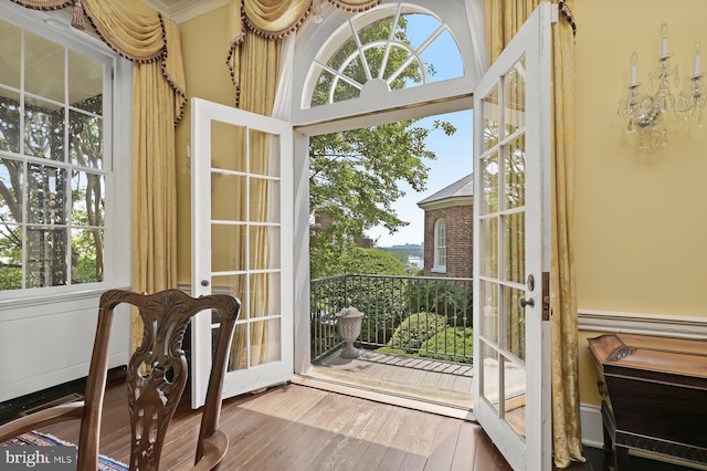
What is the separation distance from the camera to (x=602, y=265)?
202 centimetres

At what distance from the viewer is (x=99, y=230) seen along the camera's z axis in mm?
3117

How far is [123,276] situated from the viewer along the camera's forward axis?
10.6 feet

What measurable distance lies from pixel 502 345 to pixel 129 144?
11.2 ft

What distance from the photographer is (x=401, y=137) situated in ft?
20.5

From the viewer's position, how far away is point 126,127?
326 centimetres

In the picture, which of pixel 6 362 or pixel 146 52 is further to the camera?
pixel 146 52

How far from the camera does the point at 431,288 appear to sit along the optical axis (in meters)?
6.45

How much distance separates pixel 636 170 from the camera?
6.39ft

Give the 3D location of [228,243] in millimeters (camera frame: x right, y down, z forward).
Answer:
(-930, 61, 2680)

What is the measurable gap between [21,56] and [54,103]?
34cm

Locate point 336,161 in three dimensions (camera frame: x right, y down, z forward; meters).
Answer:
(-0.28, -1.18, 5.80)

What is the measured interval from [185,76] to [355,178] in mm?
3073

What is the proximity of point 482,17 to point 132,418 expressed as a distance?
105 inches

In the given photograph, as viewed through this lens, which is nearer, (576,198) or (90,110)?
(576,198)

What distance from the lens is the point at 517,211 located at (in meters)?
1.86

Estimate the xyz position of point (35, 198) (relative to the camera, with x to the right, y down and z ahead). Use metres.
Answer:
(-2.38, -0.28, 2.71)

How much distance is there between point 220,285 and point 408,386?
72.3 inches

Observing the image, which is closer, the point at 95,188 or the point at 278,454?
the point at 278,454

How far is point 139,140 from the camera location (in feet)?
10.2

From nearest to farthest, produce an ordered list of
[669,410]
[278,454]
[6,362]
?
[669,410] → [278,454] → [6,362]

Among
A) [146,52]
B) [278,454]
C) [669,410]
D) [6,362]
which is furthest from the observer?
[146,52]

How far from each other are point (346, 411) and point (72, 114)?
3.19m
